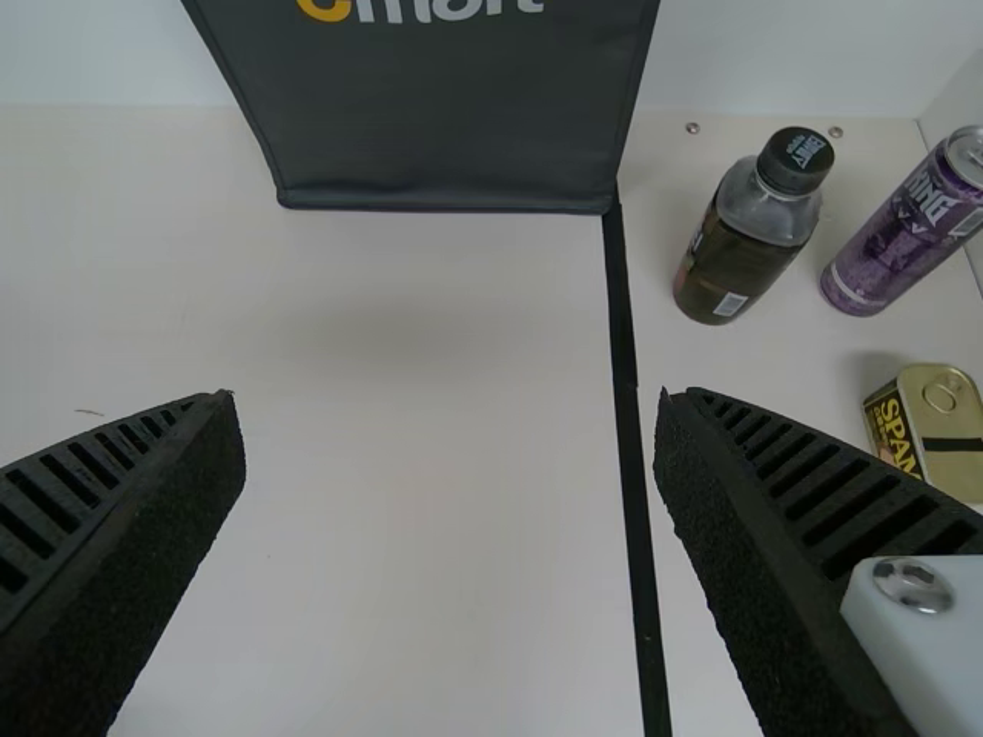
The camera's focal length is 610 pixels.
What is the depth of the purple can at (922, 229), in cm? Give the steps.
Real span ≈ 5.7 cm
Endpoints: (887, 197), (950, 254)
Span in the image = √((950 − 887)² + (254 − 197)²) = 85 px
Distance from the camera = focal length × real span ÷ span in the image = 610 × 5.7 ÷ 85 = 40.9 cm
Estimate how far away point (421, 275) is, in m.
0.51
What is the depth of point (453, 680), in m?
0.38
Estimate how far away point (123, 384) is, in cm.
46.8
